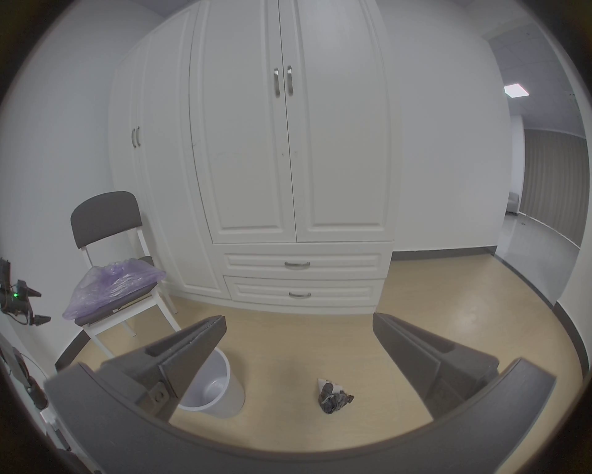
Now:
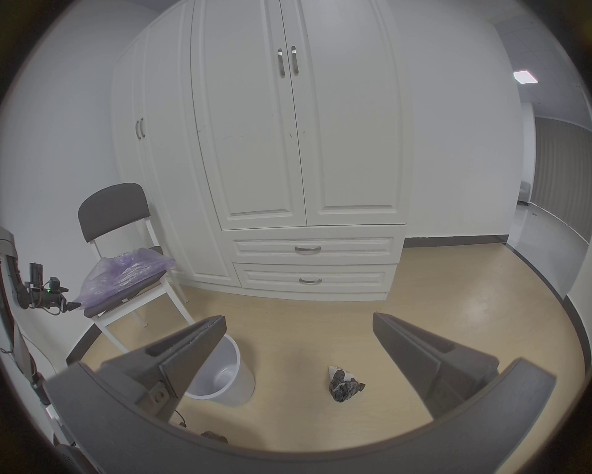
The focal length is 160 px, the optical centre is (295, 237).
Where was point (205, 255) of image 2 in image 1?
[196, 267]
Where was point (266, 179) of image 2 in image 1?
[258, 196]
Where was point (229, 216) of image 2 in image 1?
[220, 230]
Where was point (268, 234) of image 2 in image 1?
[259, 249]
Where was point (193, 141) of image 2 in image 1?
[187, 154]
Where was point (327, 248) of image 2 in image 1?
[316, 264]
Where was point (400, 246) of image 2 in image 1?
[388, 261]
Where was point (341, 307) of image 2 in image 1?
[330, 320]
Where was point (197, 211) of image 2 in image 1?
[189, 224]
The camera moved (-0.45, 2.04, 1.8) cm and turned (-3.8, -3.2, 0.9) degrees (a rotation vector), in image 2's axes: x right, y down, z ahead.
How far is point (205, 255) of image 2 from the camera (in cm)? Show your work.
Same point in image 1: (196, 267)
Lens distortion: too large to triangulate
Depth ≈ 81.2 cm
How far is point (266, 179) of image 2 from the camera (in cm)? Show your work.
Same point in image 1: (258, 196)
Lens distortion: small
Corrected for the turn = (258, 196) rotated by (3.8, 3.2, -0.9) degrees = (266, 186)
Disparity in y = 186 - 179 = 7 px, too small to triangulate
Depth ≈ 56.8 cm
